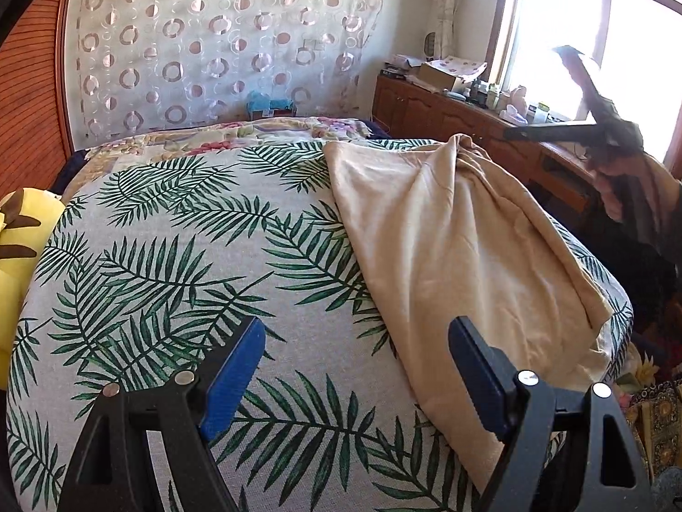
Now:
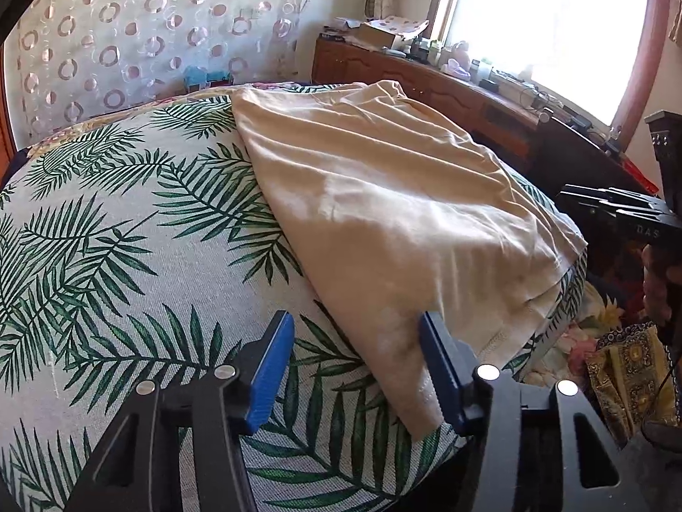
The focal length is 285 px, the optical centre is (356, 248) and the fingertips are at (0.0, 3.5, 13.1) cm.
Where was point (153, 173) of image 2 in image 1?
[258, 225]
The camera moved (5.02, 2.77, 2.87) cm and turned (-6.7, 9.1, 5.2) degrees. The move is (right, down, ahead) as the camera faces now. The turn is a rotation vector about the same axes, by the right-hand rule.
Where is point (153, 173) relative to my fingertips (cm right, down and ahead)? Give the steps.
Match in image 1: (258, 225)
Lens distortion: too large to triangulate
Estimated depth ≈ 19.8 cm
Right of the camera ≈ -17.9 cm
Down from the camera ≈ -6.6 cm
From the fingertips = (right, down, depth) - fingertips = (-17.9, -6.6, 19.8) - (0.0, 3.5, 13.1) = (-17.9, -10.1, 6.7) cm
Between the fingers? no
